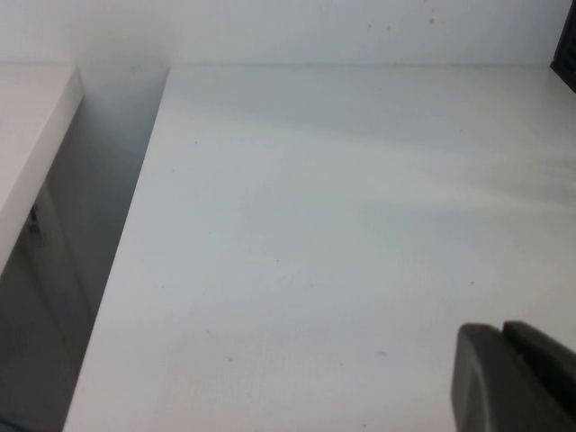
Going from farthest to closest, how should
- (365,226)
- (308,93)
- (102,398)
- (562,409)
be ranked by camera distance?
(308,93), (365,226), (102,398), (562,409)

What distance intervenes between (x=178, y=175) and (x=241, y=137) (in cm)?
7.3

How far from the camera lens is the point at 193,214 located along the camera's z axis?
38.6 cm

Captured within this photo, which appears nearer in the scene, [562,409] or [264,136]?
[562,409]

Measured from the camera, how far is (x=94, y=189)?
0.67 meters

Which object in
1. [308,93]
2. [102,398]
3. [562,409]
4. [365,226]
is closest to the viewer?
[562,409]

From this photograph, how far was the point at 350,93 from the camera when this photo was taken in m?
0.53

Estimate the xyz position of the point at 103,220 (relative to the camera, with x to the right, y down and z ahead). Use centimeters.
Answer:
(-23.1, -0.4, 69.5)

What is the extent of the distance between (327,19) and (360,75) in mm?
65

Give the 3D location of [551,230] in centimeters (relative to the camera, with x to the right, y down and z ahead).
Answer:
(18.7, 0.5, 38.4)

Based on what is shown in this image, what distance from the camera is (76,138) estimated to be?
618mm

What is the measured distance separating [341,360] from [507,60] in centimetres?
44.4

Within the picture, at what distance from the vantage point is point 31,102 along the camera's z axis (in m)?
0.49

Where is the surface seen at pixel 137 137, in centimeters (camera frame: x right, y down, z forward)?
(-16.8, -9.8, 62.2)

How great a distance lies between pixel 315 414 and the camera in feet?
0.89

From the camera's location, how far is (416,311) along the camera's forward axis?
0.33 m

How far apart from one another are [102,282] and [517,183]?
0.57 meters

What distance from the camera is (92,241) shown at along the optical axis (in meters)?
0.72

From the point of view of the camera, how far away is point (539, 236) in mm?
380

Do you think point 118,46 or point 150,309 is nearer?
point 150,309

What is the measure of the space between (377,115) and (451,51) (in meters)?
0.15

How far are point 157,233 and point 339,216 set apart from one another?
12.8 centimetres

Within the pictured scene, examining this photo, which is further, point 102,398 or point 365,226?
point 365,226
